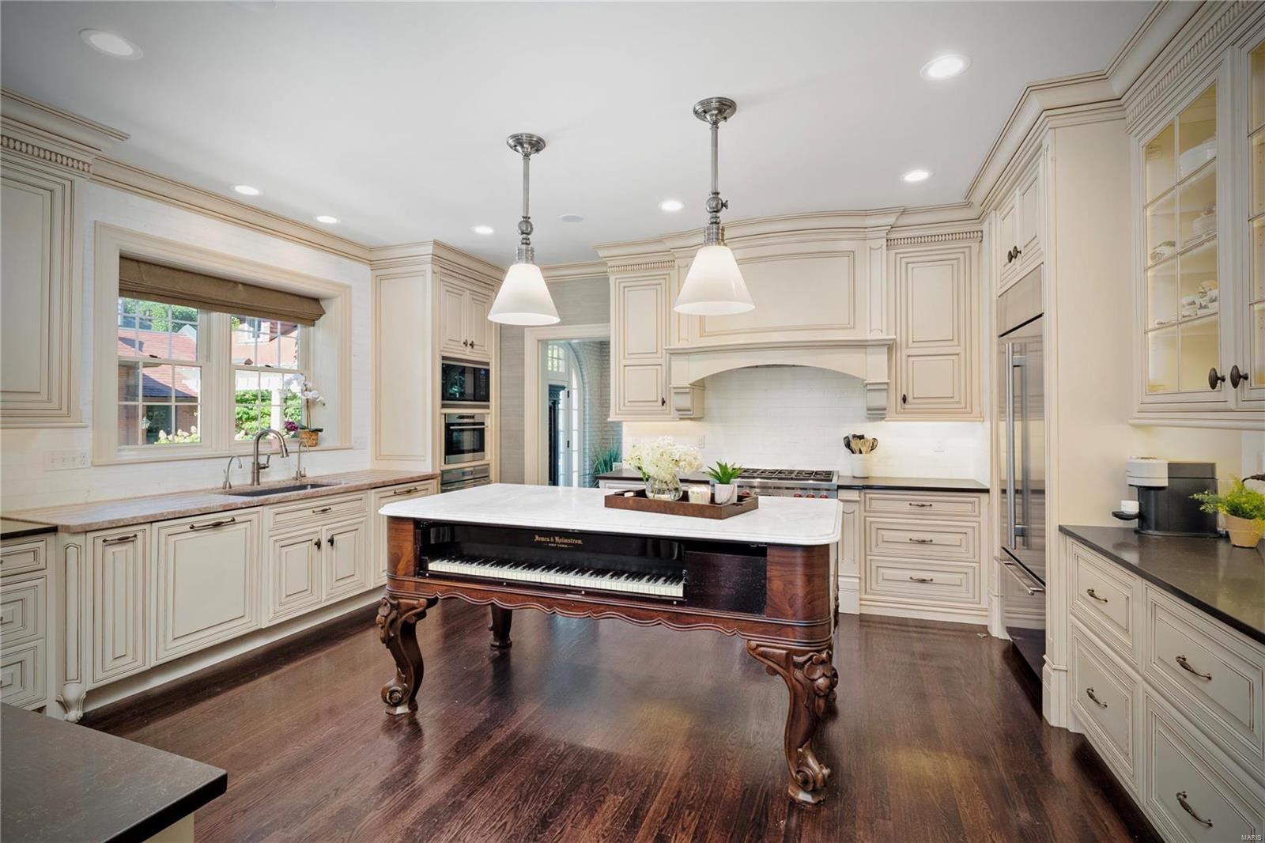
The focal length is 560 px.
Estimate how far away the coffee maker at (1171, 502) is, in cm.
238.6
